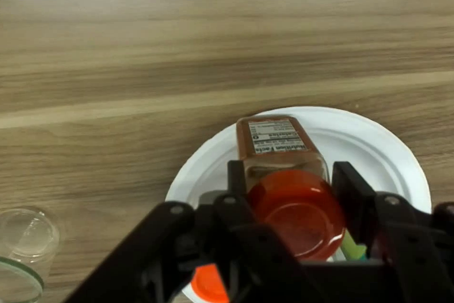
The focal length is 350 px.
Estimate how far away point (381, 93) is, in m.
0.26
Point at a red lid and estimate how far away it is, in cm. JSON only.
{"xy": [291, 200], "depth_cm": 15.0}
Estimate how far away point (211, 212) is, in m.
0.12
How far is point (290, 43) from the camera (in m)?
0.24
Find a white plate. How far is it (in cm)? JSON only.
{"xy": [351, 139], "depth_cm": 26.1}
